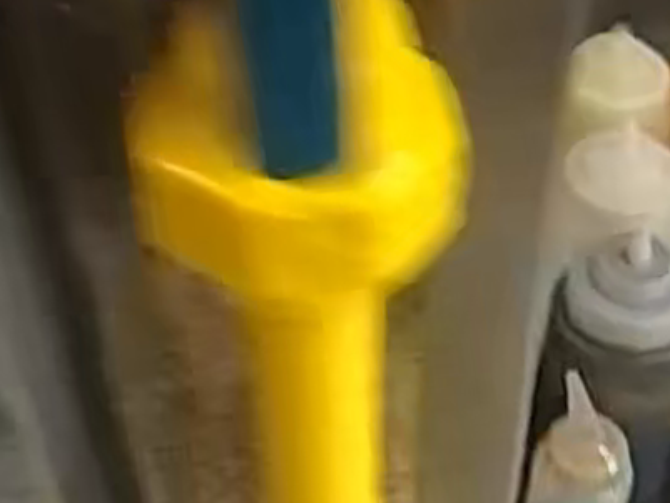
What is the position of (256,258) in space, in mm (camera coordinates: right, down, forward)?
(-13, 1, 227)

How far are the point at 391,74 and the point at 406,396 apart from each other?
169 mm

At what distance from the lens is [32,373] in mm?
319

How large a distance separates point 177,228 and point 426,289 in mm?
128

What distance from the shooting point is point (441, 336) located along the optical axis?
355 mm

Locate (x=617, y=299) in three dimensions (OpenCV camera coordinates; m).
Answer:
(0.134, 0.023, 0.588)

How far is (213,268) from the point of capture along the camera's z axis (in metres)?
0.232

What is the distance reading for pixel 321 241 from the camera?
0.221 metres

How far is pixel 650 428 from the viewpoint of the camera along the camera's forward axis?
70.7 cm

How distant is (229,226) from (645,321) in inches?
16.01

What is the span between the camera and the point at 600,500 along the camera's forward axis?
61.8 centimetres

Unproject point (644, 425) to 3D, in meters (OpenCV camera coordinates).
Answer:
(0.177, 0.100, 0.707)

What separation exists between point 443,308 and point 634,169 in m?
0.337

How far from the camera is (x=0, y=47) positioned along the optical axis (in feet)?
0.872

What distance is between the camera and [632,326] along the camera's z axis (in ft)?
1.950

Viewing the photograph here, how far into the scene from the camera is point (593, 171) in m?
0.656

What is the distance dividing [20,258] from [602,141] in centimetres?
41.7
